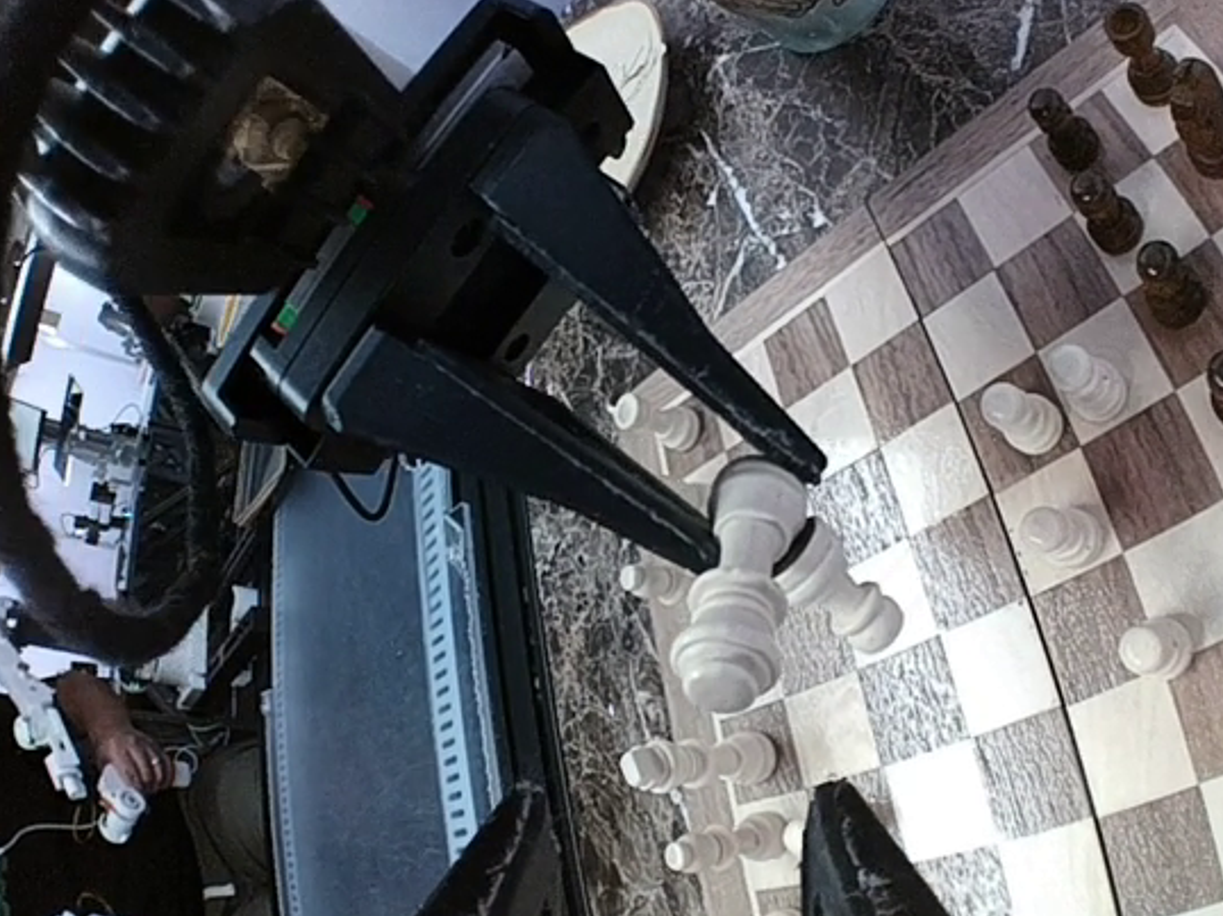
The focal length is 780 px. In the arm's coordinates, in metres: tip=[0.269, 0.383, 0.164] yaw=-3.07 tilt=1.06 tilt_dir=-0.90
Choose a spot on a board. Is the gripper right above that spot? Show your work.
Board: pixel (1099, 819)
Where the gripper would land: (1026, 744)
Offset right in the picture ≈ 0.020 m
Offset up in the picture ≈ -0.021 m
Picture right, in the arm's axes = (cos(yaw), sin(yaw)) = (cos(-3.07), sin(-3.07)) = (-0.997, -0.072)
Picture up, in the arm's axes = (-sin(yaw), cos(yaw)) = (0.072, -0.997)
Move = offset right × picture right + offset up × picture up = 0.020 × (-0.997, -0.072) + (-0.021) × (0.072, -0.997) = (-0.021, 0.019) m
New position = tip + move = (0.269, 0.383) + (-0.021, 0.019) = (0.248, 0.402) m
Distance to move = √((-0.021)² + 0.019²) = 0.028 m
Lined up (within 0.02 m)? 0.028 ≥ 0.02, so no
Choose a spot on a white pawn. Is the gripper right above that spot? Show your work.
White pawn: pixel (1028, 421)
Where the gripper would land: (1026, 744)
Offset right in the picture ≈ 0.016 m
Offset up in the picture ≈ 0.081 m
Picture right, in the arm's axes = (cos(yaw), sin(yaw)) = (cos(-3.07), sin(-3.07)) = (-0.997, -0.072)
Picture up, in the arm's axes = (-sin(yaw), cos(yaw)) = (0.072, -0.997)
Move = offset right × picture right + offset up × picture up = 0.016 × (-0.997, -0.072) + 0.081 × (0.072, -0.997) = (-0.010, -0.082) m
New position = tip + move = (0.269, 0.383) + (-0.010, -0.082) = (0.259, 0.301) m
Distance to move = √((-0.010)² + (-0.082)²) = 0.083 m
Lined up (within 0.02 m)? 0.083 ≥ 0.02, so no
